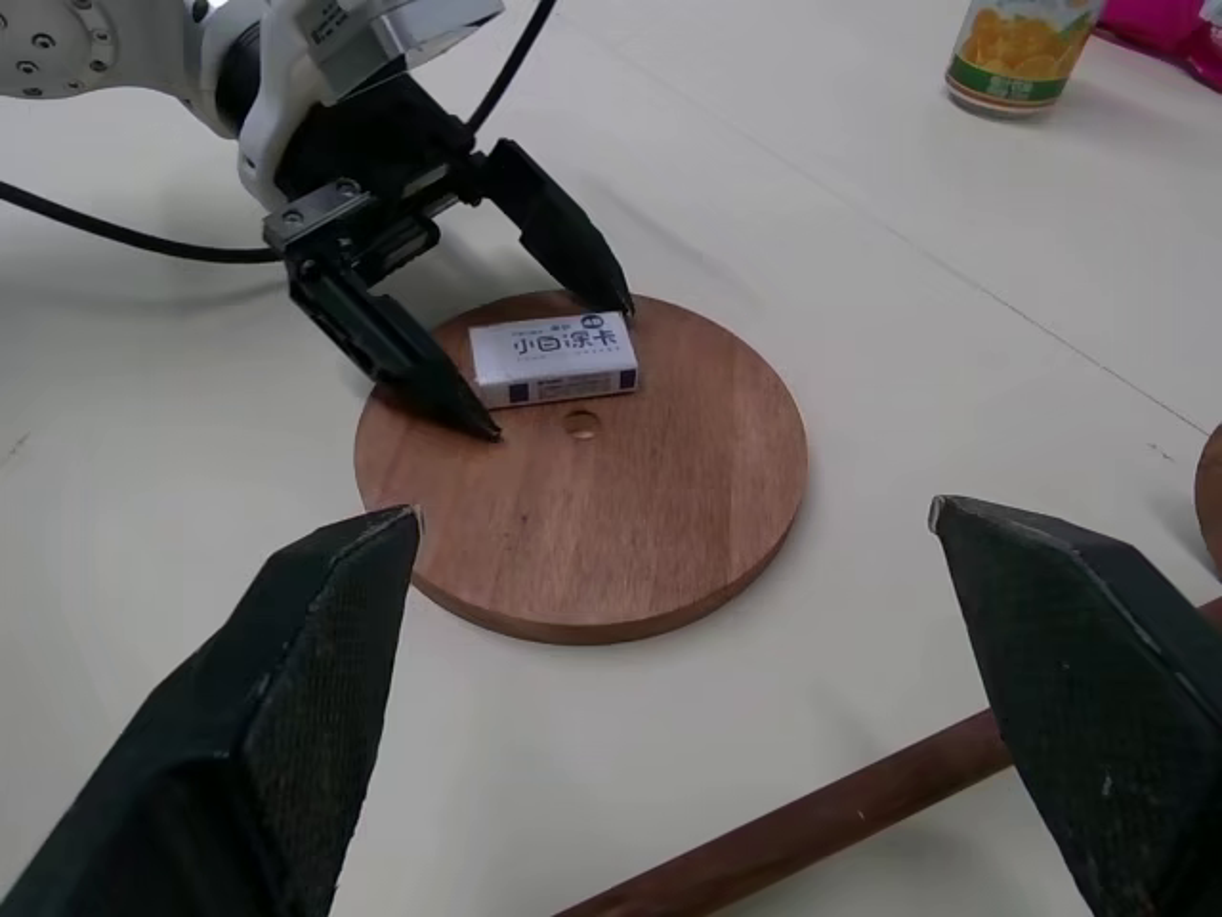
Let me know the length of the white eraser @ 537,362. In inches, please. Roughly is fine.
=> around 2 in
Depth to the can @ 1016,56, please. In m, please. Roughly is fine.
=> The depth is 0.39 m.
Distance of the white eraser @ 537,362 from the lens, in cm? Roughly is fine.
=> Depth: 24 cm.
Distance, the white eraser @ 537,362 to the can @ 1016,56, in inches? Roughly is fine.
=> Just about 13 in.
